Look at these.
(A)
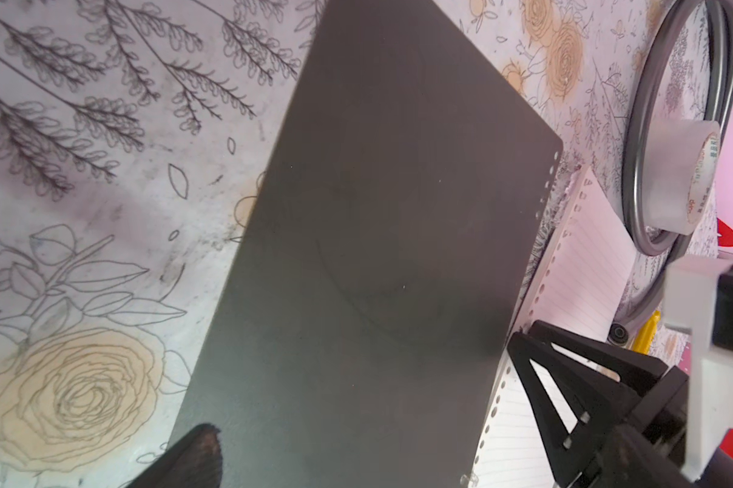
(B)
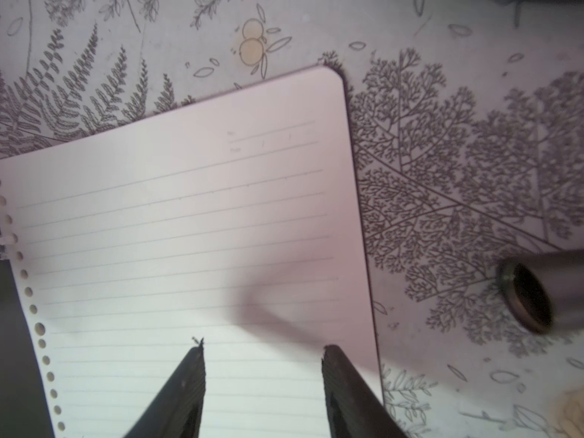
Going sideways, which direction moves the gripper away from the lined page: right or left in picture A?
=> Left
